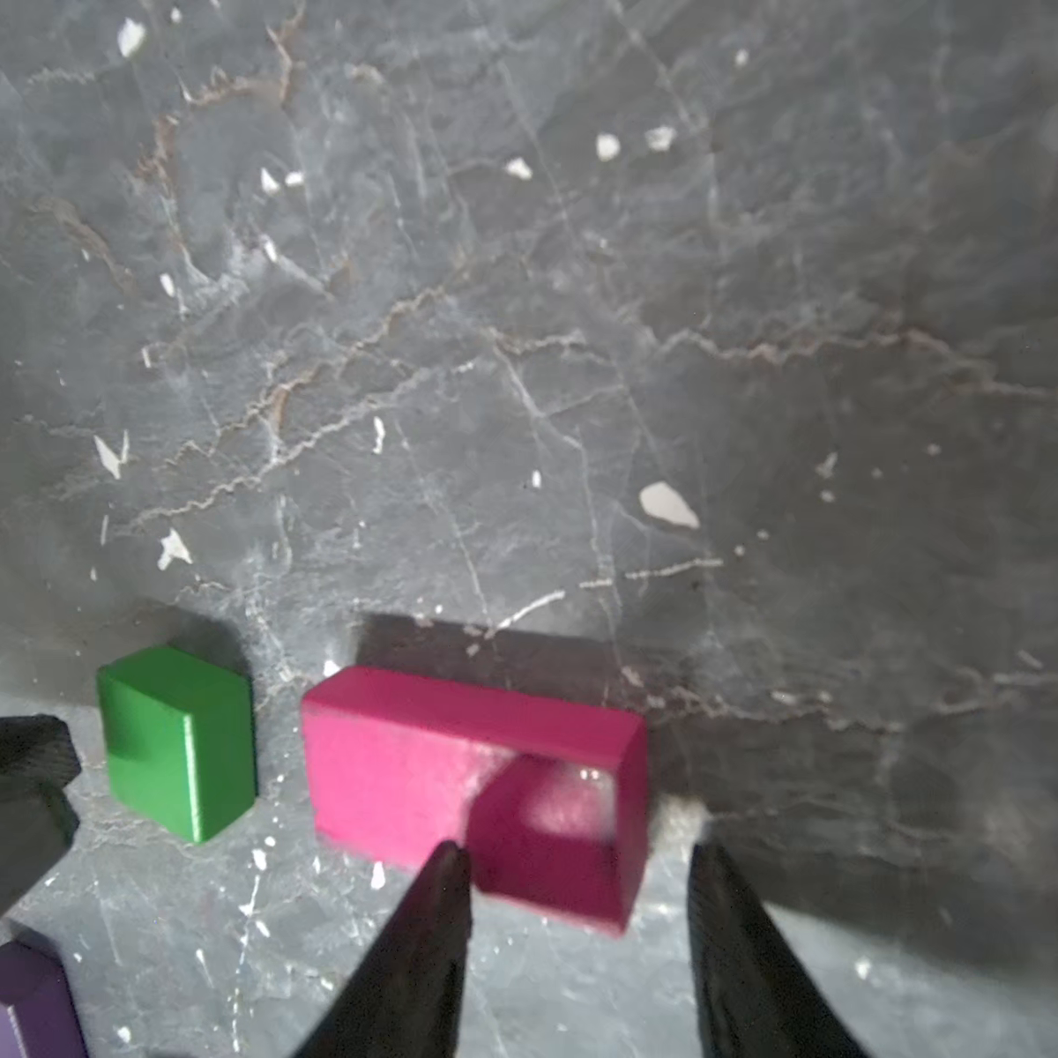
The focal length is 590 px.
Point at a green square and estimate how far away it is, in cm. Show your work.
Position in the image: (173, 703)
Edges: (106, 750), (253, 738)
Size in pixels = √((253 − 106)² + (750 − 738)²) = 147 px
True size ≈ 3.2 cm
Distance = focal length × true size ÷ size in pixels = 590 × 3.2 ÷ 147 = 12.8 cm
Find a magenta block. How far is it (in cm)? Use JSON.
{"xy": [508, 773], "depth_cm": 9.2}
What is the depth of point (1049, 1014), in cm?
8.5
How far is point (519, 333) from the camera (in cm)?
9.2
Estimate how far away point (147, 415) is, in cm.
12.6
